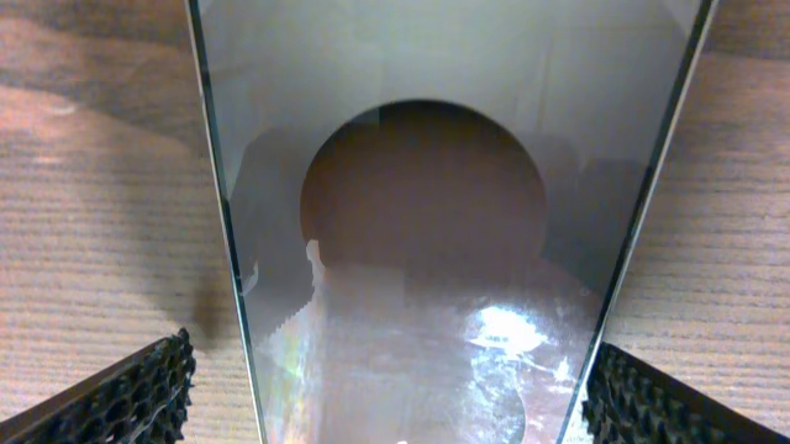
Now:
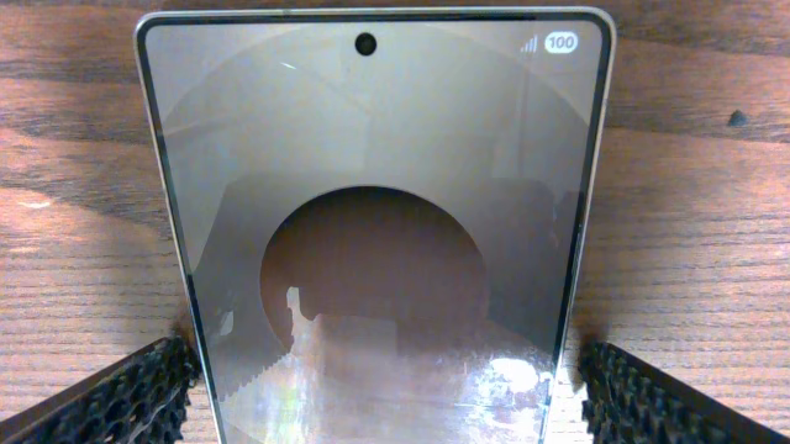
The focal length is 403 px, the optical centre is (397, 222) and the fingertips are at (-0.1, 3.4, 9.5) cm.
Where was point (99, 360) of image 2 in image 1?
[126, 282]
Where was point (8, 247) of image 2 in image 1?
[30, 156]
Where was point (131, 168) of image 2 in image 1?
[162, 73]
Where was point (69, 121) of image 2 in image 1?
[95, 14]
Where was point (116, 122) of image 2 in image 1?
[147, 18]
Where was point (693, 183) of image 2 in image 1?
[781, 120]
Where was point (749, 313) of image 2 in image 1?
out of view
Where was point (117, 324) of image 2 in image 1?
[145, 246]
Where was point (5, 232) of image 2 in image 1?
[27, 140]
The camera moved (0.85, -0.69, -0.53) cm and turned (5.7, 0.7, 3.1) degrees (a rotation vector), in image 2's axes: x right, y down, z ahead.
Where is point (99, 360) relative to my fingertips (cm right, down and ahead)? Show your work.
Match in image 1: (126, 282)
Lens distortion: small, but the point shifts too little to triangulate reliably
Depth by eye ≈ 9.8 cm
Right of the camera ≈ -7.4 cm
Down from the camera ≈ 3.4 cm
Offset = (right, down, depth) − fingertips = (-7.4, 3.4, 9.8) − (-0.1, 3.4, 9.5) = (-7.3, 0.0, 0.3) cm
Between the fingers? no
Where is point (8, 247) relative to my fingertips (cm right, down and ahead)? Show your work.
Match in image 1: (30, 156)
Lens distortion: small
Without the rotation = (30, 156) rotated by (-5.7, -0.7, -3.1) degrees = (22, 216)
Parallax in y = 216 − 247 = -31 px
Pixels from centre = 216 − 222 = -6 px
Depth = (focal length × move down − pixels from centre × move ahead) ÷ parallax = (403 × (-0.69) − (-6) × (-0.53)) ÷ (-31) = (-278.07 − 3.18) ÷ (-31) = -281.25 ÷ (-31) = 9.1 cm
Right of the camera ≈ -8.9 cm
Down from the camera ≈ 0.6 cm
Offset = (right, down, depth) − fingertips = (-8.9, 0.6, 9.1) − (-0.1, 3.4, 9.5) = (-8.8, -2.8, -0.4) cm
Between the fingers? no
